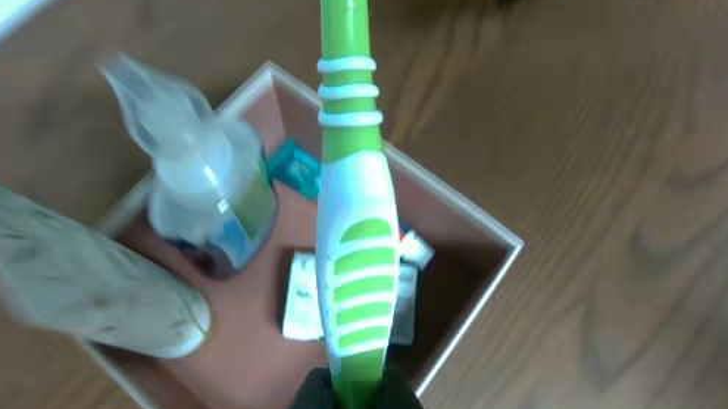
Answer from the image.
* **depth to the surface at (452, 72):** 16.5 inches.
* **lens-to-surface at (313, 105) distance:** 11.5 inches.
* **greater camera distance (the surface at (577, 406), the surface at (658, 62)):** The surface at (658, 62).
* **distance camera to the surface at (25, 252):** 5.9 inches.
* **line length the surface at (577, 406) to the surface at (469, 221):** 6.3 inches.
